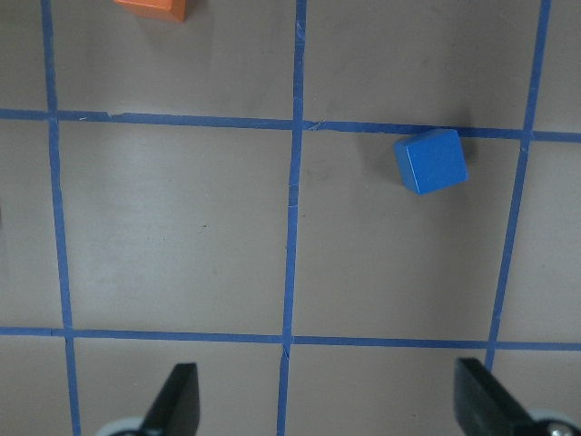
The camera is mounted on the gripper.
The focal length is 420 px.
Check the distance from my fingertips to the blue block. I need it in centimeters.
28.0 centimetres

